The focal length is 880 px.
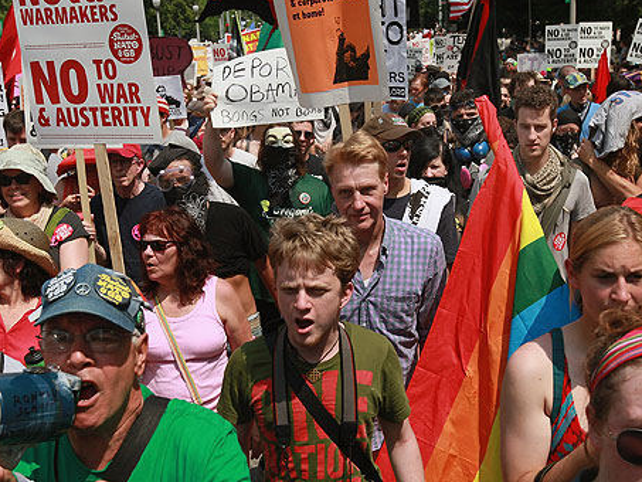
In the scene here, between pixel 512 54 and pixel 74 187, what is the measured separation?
2487 centimetres

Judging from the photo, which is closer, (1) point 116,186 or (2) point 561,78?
(1) point 116,186

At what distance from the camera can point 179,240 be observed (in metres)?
3.87

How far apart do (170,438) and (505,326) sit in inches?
59.3

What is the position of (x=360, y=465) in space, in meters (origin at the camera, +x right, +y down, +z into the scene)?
(0.13, 0.72, 2.79)

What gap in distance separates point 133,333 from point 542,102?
3847 mm

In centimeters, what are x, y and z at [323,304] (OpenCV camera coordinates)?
(1, 20, 284)

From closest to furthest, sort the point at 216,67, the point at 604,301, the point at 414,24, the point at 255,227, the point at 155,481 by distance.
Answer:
the point at 155,481, the point at 604,301, the point at 255,227, the point at 216,67, the point at 414,24

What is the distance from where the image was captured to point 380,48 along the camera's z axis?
5344 mm

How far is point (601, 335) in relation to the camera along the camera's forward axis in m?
2.14

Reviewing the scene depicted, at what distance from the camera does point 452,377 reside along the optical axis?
335cm

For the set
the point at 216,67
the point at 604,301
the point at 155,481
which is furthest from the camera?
the point at 216,67

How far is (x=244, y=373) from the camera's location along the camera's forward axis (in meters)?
2.84

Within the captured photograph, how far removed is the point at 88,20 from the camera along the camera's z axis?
486cm

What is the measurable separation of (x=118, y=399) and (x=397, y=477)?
1165 mm

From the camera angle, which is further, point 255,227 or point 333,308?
point 255,227

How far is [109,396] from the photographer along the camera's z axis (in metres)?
2.13

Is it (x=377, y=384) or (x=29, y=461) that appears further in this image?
(x=377, y=384)

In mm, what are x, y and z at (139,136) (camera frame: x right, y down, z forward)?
(-982, -563, 4816)

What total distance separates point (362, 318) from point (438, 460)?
0.76 metres

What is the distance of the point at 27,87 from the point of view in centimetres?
498

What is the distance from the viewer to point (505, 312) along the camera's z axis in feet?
10.6

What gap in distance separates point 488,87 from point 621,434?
606cm
